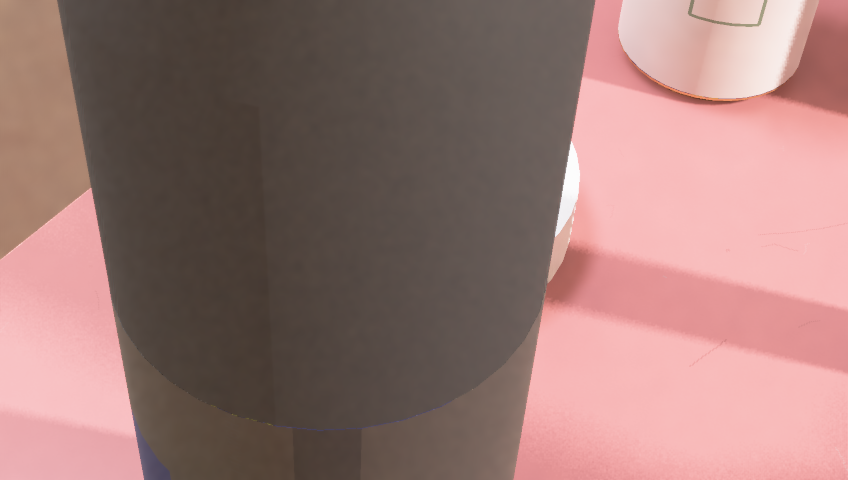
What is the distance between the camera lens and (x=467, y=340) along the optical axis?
24.8cm

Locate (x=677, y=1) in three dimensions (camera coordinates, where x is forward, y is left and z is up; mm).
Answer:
(521, -94, 88)

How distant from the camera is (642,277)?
19.23 inches

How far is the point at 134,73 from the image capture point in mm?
203

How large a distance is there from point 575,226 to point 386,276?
0.285 m

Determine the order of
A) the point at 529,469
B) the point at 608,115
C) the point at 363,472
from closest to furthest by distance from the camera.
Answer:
the point at 363,472 → the point at 529,469 → the point at 608,115

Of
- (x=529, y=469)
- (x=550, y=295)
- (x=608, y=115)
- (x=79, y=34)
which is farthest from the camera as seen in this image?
(x=608, y=115)

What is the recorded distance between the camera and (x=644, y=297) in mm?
482

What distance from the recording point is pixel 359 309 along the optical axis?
229 mm

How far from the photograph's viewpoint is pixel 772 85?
1.798ft

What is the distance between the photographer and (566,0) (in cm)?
21.0

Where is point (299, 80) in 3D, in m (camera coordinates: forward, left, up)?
(0.195, 0.017, 0.022)

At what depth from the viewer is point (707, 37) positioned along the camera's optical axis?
525 mm

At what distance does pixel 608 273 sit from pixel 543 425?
2.75 inches

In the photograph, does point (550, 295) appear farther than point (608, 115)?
No

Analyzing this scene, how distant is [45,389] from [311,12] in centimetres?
28.5

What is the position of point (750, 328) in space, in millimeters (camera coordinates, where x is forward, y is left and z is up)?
(475, -110, -30)

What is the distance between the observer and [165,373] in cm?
25.9

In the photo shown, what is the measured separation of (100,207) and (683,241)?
296mm

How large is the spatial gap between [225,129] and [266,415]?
6.9cm
